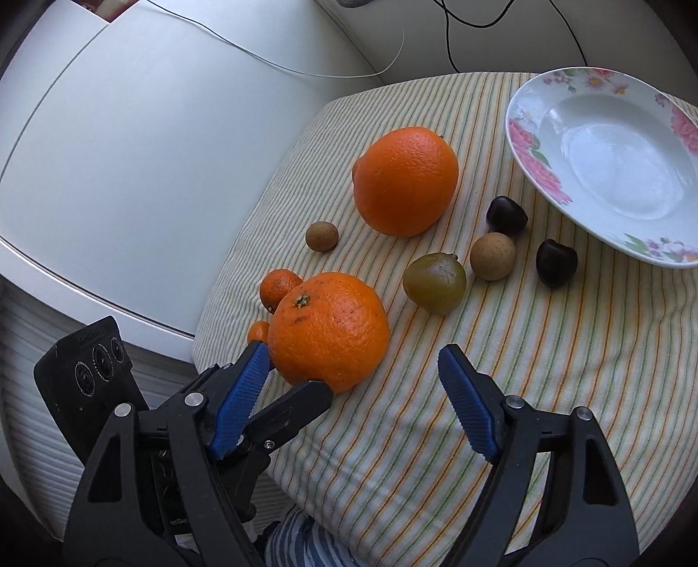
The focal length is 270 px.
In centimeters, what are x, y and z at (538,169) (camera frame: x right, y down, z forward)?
(10.1, -5.7, 11.1)

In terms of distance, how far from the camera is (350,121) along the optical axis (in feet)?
0.982

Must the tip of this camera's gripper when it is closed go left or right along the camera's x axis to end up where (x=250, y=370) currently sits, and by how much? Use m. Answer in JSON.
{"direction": "left", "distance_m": 0.039}

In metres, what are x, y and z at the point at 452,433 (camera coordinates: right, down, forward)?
(0.050, 0.078, 0.109)

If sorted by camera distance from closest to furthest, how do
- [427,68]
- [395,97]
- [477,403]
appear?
[477,403], [395,97], [427,68]

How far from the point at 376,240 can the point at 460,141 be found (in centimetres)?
10.8

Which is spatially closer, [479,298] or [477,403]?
[477,403]

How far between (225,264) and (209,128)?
0.191 m

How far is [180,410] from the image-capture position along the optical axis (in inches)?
2.43

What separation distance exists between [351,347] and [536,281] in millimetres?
102

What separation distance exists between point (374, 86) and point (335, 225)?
0.415 meters

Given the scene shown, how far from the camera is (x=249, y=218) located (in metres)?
0.347

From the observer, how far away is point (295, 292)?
14.5 cm

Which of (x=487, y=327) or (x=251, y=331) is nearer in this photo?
(x=487, y=327)

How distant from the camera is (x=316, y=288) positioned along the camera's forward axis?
0.139m

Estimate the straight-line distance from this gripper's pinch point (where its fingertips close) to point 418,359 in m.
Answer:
0.038

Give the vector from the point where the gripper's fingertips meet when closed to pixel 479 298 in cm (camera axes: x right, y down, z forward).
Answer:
(6.8, -2.4, 0.3)

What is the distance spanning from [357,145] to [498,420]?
0.274 meters

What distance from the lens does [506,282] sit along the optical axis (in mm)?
127

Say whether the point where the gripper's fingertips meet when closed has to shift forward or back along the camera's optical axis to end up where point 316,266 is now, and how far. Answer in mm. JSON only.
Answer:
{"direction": "forward", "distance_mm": 89}

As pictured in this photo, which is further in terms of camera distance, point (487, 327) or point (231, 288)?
point (231, 288)

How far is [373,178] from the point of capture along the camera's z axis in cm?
14.6

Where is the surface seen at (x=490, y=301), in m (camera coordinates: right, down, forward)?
(0.074, 0.014, 0.128)

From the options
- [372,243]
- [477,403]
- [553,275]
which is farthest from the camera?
[372,243]

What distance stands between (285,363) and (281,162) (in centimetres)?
32.2

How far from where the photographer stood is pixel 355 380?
0.426 ft

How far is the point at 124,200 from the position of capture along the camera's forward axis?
0.763 ft
